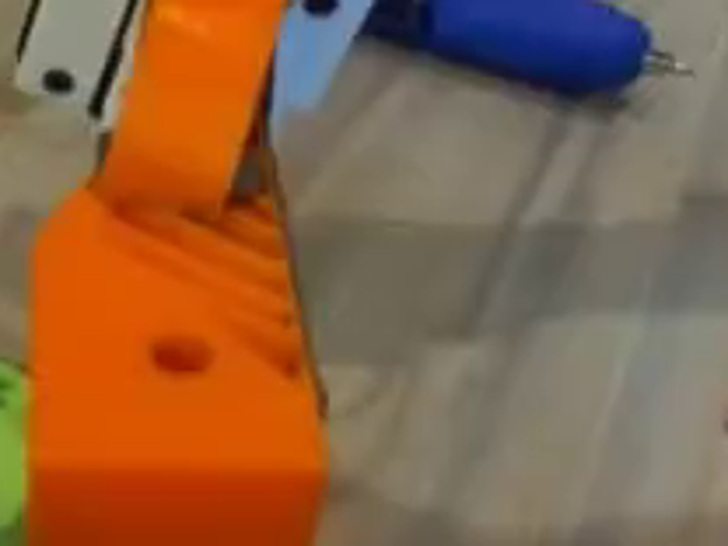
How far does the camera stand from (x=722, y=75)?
2.330 feet

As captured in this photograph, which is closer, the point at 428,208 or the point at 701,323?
the point at 701,323

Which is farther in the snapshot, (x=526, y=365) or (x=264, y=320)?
(x=526, y=365)

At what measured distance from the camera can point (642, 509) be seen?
0.42 m

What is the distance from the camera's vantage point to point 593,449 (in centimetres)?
44.3

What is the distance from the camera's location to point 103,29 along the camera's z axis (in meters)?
0.28

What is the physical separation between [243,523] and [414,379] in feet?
0.97

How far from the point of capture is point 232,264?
18.7 centimetres

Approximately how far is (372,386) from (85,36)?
20.5cm

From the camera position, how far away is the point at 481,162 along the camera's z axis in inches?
23.41

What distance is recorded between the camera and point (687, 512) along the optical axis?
426 millimetres

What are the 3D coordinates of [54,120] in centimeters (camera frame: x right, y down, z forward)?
(-14.1, -7.0, 57.0)

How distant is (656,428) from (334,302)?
122mm

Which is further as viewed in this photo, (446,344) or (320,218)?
(320,218)

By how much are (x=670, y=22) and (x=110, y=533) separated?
2.140 ft

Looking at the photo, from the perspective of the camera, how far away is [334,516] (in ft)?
1.30

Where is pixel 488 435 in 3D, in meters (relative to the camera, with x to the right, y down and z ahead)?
(0.041, 0.055, 0.441)

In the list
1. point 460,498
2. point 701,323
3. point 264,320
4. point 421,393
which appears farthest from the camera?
point 701,323

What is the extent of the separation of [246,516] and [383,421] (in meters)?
0.27

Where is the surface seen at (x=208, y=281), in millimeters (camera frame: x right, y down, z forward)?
(-22, 1, 181)

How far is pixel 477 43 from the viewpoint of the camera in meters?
0.66

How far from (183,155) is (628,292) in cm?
36.9

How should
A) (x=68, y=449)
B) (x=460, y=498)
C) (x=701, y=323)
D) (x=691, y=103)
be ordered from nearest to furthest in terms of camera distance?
(x=68, y=449), (x=460, y=498), (x=701, y=323), (x=691, y=103)
